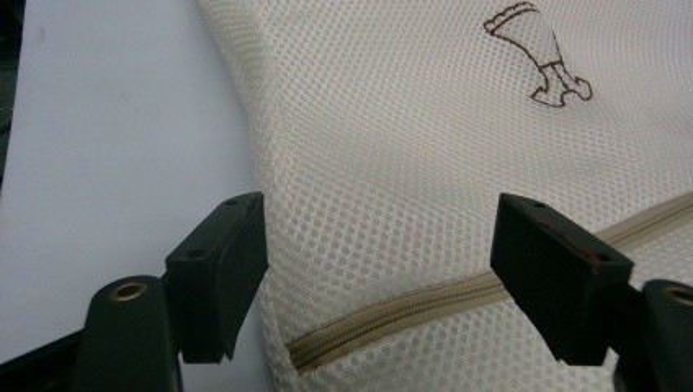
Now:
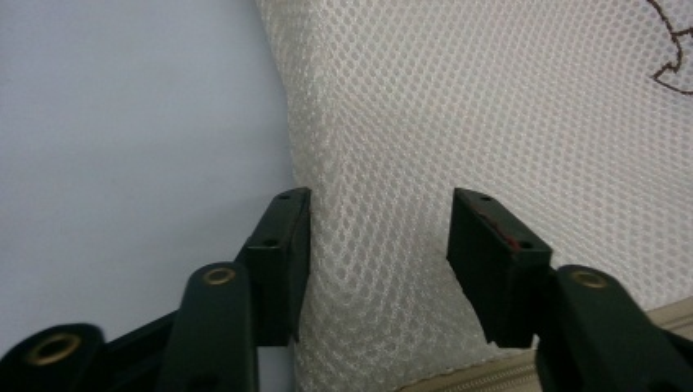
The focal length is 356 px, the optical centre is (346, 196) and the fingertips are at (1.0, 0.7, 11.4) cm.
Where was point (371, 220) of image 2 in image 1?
[331, 223]
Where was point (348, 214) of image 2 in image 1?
[305, 218]
